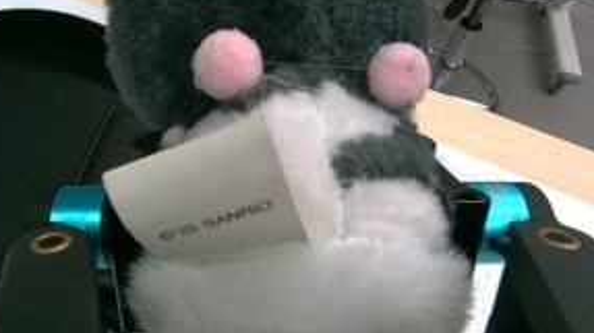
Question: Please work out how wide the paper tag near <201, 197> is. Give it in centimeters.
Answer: Around 2.0 cm across.

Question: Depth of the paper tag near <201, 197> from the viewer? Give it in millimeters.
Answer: About 75 mm.

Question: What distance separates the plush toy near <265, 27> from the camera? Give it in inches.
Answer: That's 3.4 in.

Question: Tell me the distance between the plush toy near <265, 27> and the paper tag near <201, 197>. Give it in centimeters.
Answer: That's roughly 3.5 cm.

